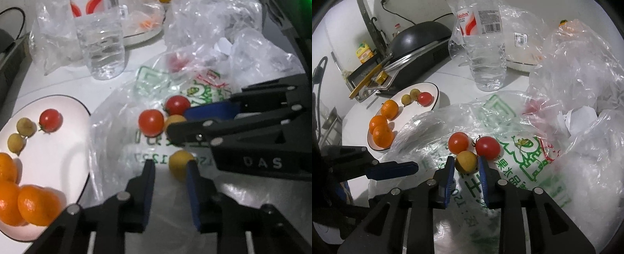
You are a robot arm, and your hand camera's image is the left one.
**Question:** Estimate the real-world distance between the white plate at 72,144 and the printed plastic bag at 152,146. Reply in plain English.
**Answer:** From the white plate at 72,144 to the printed plastic bag at 152,146 it is 9.0 cm.

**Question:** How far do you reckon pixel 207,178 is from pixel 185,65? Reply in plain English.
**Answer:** The distance from pixel 207,178 to pixel 185,65 is 14.6 cm.

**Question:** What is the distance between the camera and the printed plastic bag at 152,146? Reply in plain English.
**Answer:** From where the picture was taken, the printed plastic bag at 152,146 is about 17.0 cm away.

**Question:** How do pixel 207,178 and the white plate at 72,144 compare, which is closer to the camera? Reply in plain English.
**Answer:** In the comparison between pixel 207,178 and the white plate at 72,144, the closer to the camera is pixel 207,178.

